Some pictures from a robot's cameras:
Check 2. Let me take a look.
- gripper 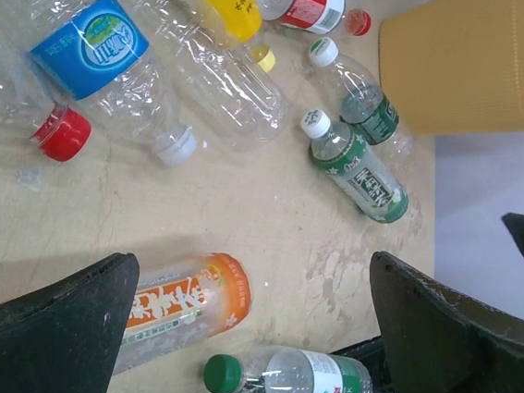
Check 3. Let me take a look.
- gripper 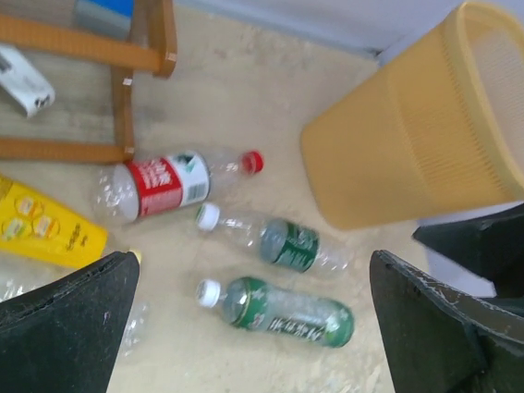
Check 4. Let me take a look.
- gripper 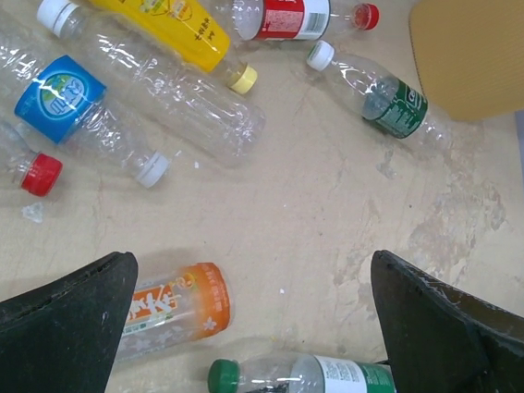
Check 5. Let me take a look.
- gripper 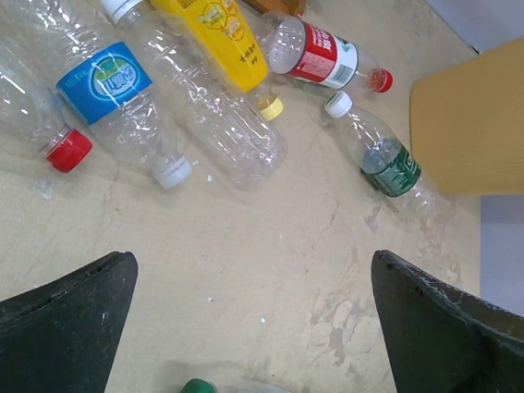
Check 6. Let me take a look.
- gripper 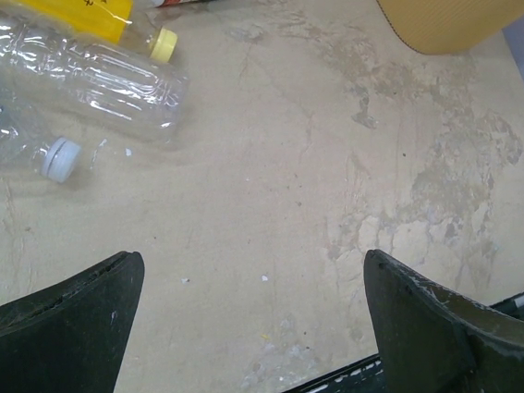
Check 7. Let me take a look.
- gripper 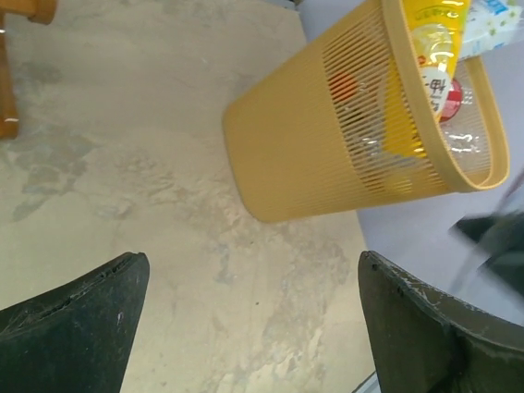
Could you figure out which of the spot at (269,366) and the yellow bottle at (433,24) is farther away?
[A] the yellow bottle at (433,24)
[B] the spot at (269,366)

B

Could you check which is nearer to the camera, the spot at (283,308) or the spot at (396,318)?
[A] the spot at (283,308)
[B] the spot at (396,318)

B

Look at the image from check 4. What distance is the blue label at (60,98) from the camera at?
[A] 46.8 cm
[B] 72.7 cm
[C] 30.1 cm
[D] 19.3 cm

C

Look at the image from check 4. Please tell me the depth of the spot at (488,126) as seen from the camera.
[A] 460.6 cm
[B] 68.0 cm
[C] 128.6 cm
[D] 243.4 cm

B

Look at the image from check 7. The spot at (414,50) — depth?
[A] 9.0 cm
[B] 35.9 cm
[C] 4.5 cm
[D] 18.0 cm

B

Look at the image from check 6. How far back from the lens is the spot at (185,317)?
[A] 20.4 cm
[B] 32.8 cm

B

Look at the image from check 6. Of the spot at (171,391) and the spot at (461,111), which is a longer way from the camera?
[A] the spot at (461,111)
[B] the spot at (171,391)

A

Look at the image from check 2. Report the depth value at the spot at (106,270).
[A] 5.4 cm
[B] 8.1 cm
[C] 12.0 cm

C

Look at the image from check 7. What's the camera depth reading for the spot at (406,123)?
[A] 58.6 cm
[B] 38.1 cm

B

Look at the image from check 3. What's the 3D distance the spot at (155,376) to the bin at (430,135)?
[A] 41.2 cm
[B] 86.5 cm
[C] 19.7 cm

A

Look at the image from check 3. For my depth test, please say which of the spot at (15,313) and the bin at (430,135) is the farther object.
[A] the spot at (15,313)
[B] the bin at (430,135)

B

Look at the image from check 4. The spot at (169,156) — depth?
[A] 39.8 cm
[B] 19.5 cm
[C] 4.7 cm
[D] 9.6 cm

A

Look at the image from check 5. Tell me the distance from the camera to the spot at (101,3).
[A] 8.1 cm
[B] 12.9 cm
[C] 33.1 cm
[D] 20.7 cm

C

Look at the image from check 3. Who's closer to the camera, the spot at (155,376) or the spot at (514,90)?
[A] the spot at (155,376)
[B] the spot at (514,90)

A

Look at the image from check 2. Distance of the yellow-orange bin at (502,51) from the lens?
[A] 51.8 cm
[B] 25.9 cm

A

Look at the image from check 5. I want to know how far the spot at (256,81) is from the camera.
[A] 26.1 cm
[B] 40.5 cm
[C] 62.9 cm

B

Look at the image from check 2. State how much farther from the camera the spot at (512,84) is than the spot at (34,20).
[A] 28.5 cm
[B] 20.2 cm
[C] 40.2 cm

A

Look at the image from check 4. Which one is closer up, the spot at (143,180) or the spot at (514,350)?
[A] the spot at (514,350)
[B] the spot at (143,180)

A

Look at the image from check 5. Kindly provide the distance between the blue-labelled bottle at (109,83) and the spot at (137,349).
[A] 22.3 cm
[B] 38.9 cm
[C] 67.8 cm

A

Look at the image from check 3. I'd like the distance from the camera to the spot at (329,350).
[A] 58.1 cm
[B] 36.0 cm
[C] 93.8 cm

A

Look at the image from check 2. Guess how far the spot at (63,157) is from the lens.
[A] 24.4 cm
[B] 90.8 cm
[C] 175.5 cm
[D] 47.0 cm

A

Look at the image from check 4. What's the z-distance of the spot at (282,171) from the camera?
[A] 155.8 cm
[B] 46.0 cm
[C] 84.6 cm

B

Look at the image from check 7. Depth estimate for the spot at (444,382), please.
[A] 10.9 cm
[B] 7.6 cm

B

